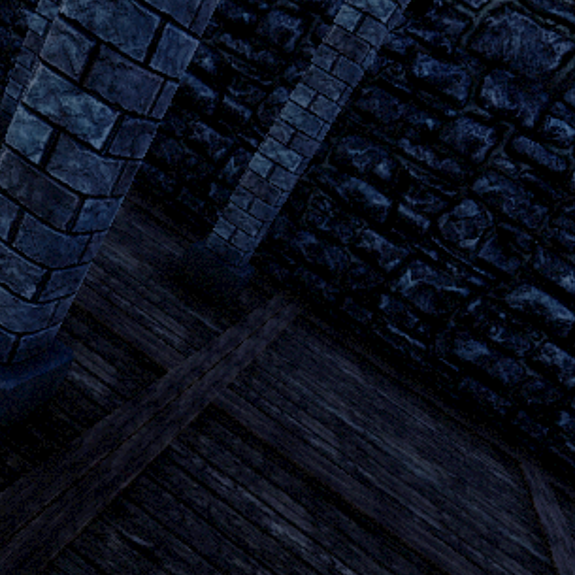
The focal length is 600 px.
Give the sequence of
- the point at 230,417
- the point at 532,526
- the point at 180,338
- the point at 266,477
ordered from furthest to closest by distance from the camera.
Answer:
the point at 532,526
the point at 180,338
the point at 230,417
the point at 266,477

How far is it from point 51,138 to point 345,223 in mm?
5362

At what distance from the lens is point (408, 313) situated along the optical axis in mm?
7106

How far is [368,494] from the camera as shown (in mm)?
3898

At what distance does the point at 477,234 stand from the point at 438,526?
364 centimetres

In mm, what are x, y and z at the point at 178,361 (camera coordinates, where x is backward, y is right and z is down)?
(-3978, -749, 501)

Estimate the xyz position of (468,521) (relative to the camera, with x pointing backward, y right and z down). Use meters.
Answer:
(-4.53, 1.27, 1.71)

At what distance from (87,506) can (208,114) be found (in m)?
5.85

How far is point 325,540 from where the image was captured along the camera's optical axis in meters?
3.21

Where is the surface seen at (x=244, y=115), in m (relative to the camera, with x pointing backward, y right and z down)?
(-7.29, -0.56, -1.96)

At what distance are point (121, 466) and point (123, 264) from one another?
2666mm

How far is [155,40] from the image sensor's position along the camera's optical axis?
1936 mm

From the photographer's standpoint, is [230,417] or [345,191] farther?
[345,191]

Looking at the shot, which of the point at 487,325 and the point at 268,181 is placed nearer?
the point at 268,181

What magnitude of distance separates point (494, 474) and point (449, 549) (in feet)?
6.86

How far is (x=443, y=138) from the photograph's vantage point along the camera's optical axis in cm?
695

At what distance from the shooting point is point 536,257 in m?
6.94

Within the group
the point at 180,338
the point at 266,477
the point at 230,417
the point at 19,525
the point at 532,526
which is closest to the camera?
the point at 19,525

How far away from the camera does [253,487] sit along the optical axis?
10.6 feet

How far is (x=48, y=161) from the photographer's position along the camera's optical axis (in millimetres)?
2013

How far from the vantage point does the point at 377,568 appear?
3.28 meters

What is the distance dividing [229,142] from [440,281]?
2873 millimetres
